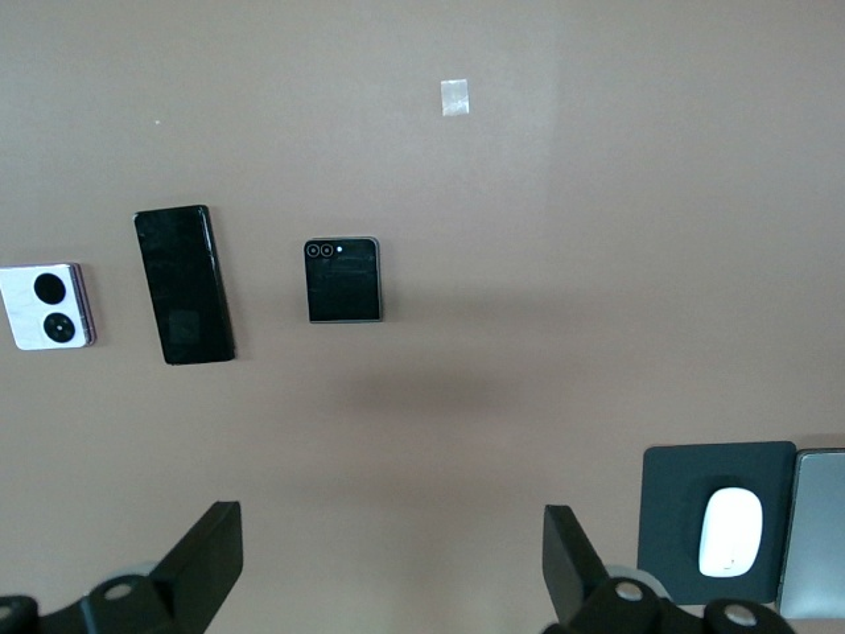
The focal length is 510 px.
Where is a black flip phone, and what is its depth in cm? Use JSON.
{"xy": [174, 237], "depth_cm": 49.6}
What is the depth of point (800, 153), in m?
0.471
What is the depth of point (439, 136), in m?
0.475
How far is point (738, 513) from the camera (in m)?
0.545
